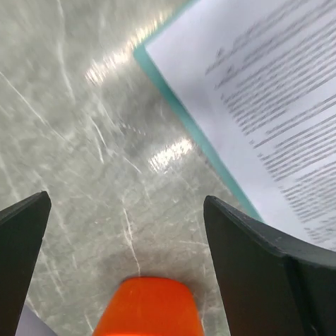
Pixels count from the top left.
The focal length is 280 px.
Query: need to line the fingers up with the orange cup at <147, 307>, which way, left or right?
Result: right
